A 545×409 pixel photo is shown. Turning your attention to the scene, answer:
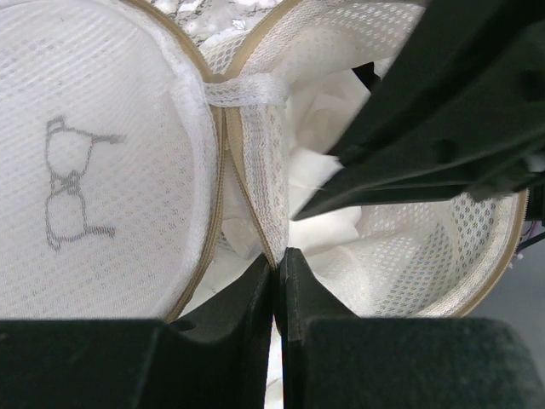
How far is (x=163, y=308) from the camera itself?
0.423 feet

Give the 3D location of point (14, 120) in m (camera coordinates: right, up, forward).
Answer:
(-0.105, 0.034, 0.158)

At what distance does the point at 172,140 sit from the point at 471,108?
0.324 feet

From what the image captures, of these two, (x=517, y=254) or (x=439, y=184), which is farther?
(x=517, y=254)

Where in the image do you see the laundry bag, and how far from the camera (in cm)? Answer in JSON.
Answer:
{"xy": [18, 128], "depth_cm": 15.8}

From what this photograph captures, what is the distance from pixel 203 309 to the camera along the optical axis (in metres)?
0.086

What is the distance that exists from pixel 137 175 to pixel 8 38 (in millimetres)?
81

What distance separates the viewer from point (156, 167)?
0.140m

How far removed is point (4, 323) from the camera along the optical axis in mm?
35

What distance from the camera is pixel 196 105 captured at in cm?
12.7

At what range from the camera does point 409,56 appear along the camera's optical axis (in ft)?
0.370

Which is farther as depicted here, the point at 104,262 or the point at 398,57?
the point at 104,262

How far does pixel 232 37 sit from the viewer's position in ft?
0.887

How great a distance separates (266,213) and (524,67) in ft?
0.269

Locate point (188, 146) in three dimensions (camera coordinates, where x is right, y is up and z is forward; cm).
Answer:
(-2.9, 2.0, 13.2)

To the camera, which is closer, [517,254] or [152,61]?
[152,61]

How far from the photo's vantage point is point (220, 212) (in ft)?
0.434

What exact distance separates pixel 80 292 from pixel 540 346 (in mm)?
692
